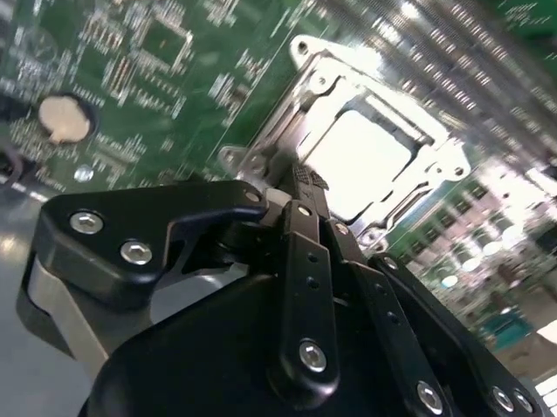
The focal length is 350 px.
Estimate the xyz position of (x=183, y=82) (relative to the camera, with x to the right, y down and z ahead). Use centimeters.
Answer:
(-3.9, -5.2, 14.1)

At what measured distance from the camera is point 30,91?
14.2cm

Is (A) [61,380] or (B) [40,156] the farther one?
(A) [61,380]

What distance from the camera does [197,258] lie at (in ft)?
0.341

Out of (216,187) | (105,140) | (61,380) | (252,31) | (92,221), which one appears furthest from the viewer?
(61,380)

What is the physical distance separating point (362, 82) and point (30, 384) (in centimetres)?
28.7

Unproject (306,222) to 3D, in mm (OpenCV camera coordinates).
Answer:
(9, 5, 114)

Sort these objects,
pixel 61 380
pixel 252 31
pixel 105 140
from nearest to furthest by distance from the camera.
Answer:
pixel 252 31
pixel 105 140
pixel 61 380

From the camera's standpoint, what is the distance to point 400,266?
0.120m

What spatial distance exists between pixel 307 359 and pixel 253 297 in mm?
21

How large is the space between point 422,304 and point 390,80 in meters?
0.090

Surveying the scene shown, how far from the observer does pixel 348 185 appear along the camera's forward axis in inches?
6.27

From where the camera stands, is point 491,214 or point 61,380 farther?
point 61,380

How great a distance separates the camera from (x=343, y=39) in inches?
5.24

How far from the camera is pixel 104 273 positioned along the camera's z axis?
0.212 ft

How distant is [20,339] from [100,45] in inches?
8.49

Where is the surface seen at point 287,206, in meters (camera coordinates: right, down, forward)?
(0.003, -0.001, 0.121)

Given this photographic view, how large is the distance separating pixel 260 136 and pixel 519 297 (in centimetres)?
17.8

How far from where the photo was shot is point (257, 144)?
15.2 centimetres

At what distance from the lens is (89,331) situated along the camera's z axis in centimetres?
6.3

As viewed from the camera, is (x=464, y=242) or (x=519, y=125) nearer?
(x=519, y=125)

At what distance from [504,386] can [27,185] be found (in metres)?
0.195

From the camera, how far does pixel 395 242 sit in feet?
0.611
